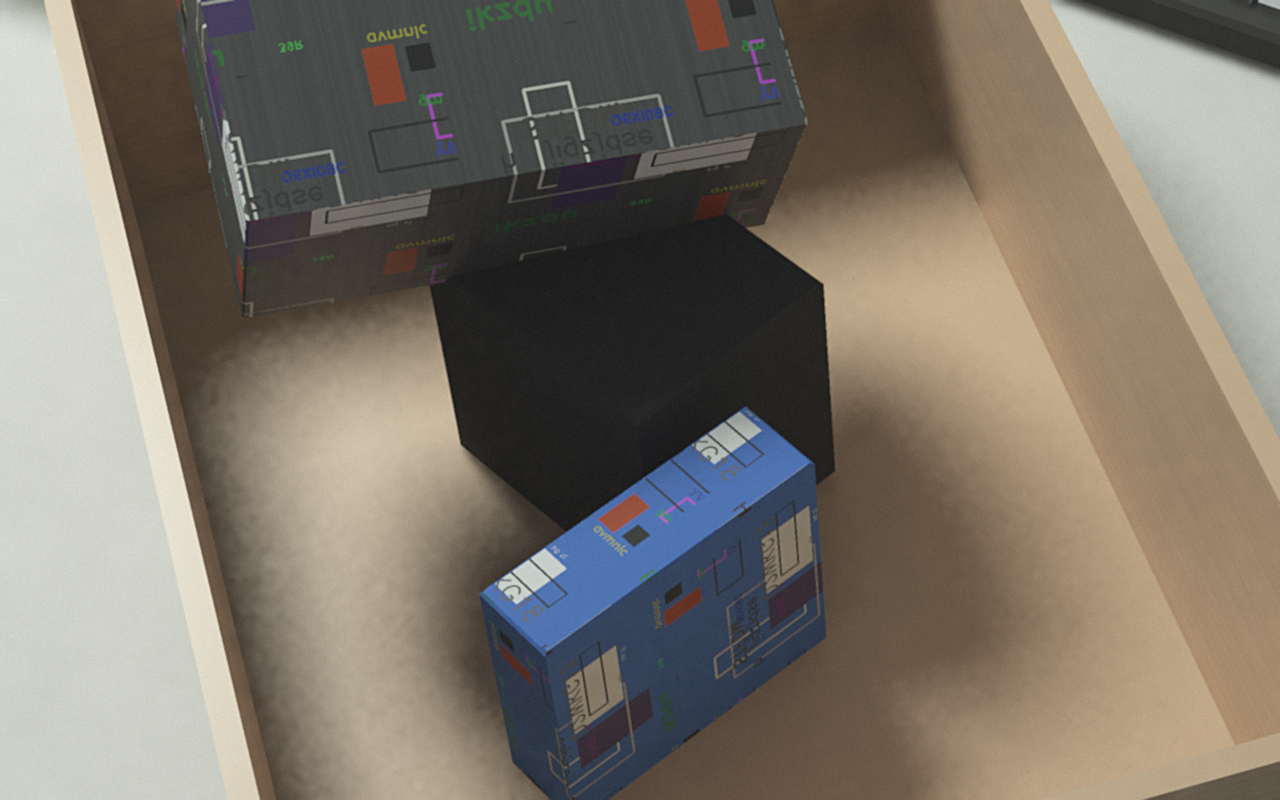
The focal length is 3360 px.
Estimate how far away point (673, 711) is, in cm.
88.1
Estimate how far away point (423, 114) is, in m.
0.85
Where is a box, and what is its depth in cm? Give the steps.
Pixel: (658, 611)
Edge pixels: (505, 723), (816, 505)
Size in the image = sqrt((816 - 505)^2 + (723 - 505)^2) = 380 px
Physical size ≈ 9.9 cm
Depth = focal length * physical size / size in the image = 3360 * 9.9 / 380 = 87.5 cm
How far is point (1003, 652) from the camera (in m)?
0.91
